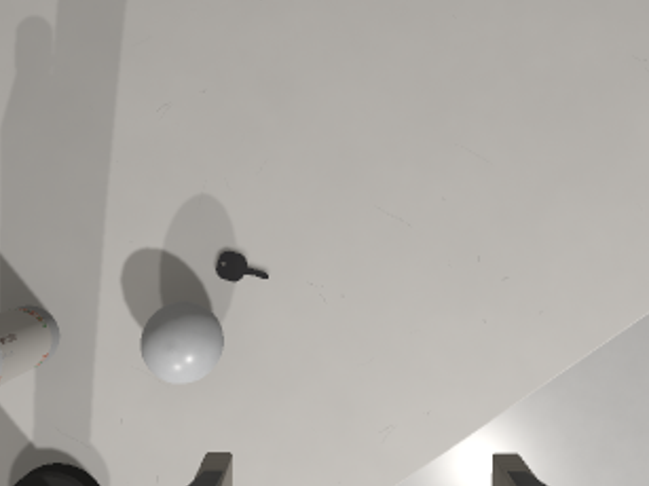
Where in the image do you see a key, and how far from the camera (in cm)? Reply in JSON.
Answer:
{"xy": [235, 267], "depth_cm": 49.4}

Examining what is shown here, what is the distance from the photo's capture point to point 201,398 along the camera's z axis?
50.3cm

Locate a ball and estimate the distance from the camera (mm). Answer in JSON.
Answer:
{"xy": [182, 343], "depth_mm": 435}

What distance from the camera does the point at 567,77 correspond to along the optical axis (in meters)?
0.49

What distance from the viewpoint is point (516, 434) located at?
1155 millimetres

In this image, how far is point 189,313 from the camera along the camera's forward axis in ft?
1.47

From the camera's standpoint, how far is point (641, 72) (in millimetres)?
489

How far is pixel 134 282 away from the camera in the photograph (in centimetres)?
49.9

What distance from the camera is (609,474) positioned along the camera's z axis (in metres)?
1.16

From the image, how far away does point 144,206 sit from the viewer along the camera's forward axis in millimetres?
496
